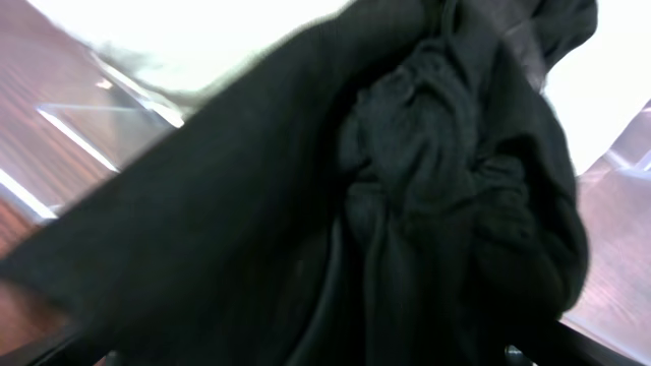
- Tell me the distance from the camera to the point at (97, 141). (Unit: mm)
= 239
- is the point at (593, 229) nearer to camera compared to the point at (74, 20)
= No.
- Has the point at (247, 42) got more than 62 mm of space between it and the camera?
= Yes.
